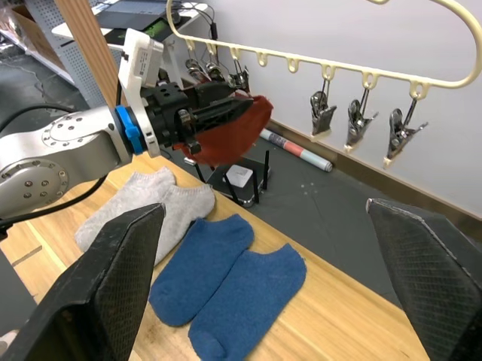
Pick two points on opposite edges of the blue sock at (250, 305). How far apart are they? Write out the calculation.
Actual span ≈ 7.5 cm
Edges: (222, 284), (273, 323)
Apparent span = √((273 − 222)² + (323 − 284)²) = 64 px
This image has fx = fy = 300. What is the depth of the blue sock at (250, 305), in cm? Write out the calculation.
Depth = focal length × actual span ÷ apparent span = 300 × 7.5 ÷ 64 = 35.2 cm
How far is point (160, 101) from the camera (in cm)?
25.9
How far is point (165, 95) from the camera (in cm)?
26.7
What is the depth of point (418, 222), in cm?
7.7
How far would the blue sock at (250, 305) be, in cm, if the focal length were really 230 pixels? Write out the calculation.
Depth = focal length × actual span ÷ apparent span = 230 × 7.5 ÷ 64 = 27.0 cm
